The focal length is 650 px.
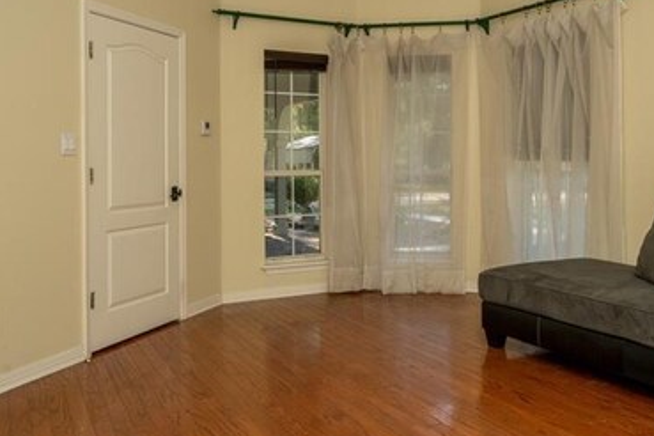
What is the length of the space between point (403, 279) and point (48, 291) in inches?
105

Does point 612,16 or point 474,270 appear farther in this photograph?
point 474,270

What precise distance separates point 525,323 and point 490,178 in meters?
1.77

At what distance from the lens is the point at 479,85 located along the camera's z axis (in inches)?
203

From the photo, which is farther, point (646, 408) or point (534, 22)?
point (534, 22)

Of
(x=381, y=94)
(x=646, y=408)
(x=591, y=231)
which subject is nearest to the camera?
(x=646, y=408)

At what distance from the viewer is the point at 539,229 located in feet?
15.2

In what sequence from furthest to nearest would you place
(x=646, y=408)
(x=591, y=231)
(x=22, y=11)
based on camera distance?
(x=591, y=231), (x=22, y=11), (x=646, y=408)

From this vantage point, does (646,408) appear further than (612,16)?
No

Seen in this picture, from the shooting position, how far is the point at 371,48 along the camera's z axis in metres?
5.35

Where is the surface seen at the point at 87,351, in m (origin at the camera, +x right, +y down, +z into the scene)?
(-1.34, 0.75, 4.03)

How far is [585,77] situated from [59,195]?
10.9 feet

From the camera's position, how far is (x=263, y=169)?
17.5 feet

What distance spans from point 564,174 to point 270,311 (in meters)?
2.38

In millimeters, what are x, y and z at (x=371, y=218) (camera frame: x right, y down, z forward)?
(380, 3, 5428)

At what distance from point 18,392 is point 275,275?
2.29 m

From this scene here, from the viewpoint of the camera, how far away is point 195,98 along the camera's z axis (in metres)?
4.88

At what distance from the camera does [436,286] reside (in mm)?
5336

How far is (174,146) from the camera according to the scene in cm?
469

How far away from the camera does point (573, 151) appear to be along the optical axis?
4269 millimetres

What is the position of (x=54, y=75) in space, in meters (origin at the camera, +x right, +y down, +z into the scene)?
(-1.46, -0.78, 3.70)

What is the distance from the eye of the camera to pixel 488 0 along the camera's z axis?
203 inches

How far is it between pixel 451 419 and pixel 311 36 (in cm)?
355
